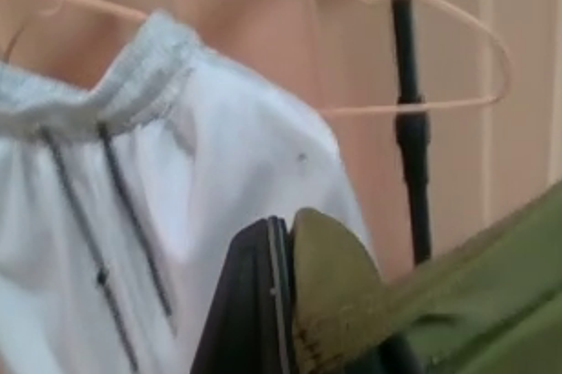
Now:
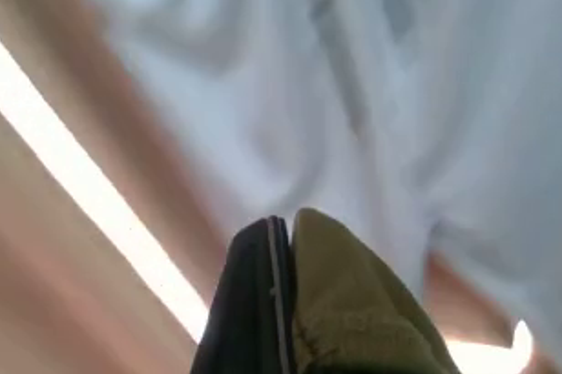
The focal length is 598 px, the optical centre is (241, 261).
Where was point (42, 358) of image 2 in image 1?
out of view
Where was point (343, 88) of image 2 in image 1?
[129, 336]
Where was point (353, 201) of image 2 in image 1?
out of view
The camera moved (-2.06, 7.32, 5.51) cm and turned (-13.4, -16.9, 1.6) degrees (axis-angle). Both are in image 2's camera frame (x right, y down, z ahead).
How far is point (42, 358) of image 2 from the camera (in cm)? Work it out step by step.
In image 1: out of view, so can't triangulate
Depth by eye ≈ 73.7 cm
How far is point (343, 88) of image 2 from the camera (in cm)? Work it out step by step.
In image 1: (129, 336)
Lens distortion: small
With the camera's turn undone = (129, 336) rotated by (13.4, 16.9, -1.6) degrees = (308, 195)
Parallax in y = 195 - 88 = 107 px
Pixels from centre = 195 - 261 = -66 px
Depth = (focal length · move down - pixels from centre · move ahead) / parallax = (598 · 7.32 - (-66) · 5.51) / 107 = (4377.36 - (-363.66)) / 107 = 4741.02 / 107 = 44.3 cm
